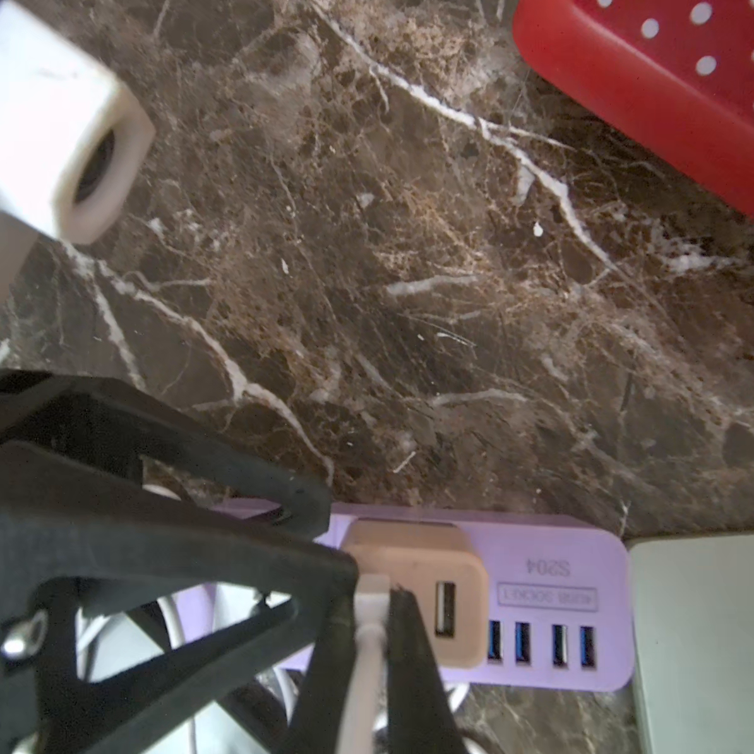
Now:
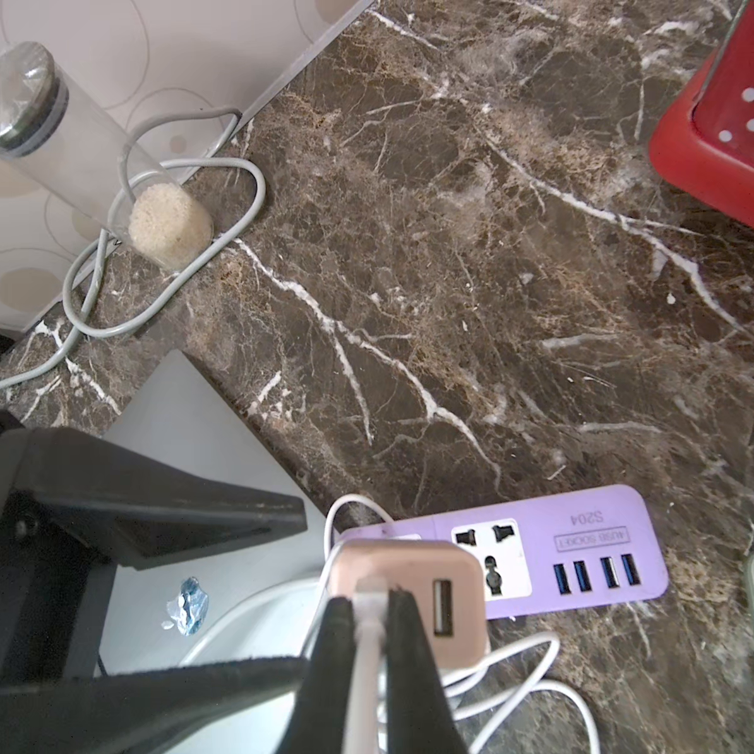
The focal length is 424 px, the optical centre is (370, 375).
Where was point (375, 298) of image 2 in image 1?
[156, 226]
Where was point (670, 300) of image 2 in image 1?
[537, 231]
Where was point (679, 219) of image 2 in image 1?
[548, 127]
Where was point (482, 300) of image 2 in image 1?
[308, 230]
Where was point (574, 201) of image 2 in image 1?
[425, 96]
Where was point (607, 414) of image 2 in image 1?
[465, 381]
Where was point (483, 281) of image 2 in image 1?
[309, 203]
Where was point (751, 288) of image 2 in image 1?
[624, 217]
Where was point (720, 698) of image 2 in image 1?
[590, 722]
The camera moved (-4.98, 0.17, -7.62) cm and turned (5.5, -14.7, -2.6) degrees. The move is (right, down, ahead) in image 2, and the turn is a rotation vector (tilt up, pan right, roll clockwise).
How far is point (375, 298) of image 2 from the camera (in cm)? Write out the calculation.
Same point in image 1: (156, 226)
Lens distortion: small, but non-square pixels can throw off triangulation
Depth by eye ≈ 31.6 cm
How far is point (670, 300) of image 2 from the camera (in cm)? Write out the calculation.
Same point in image 1: (537, 231)
Lens distortion: small, but non-square pixels can throw off triangulation
Depth by eye ≈ 25.4 cm
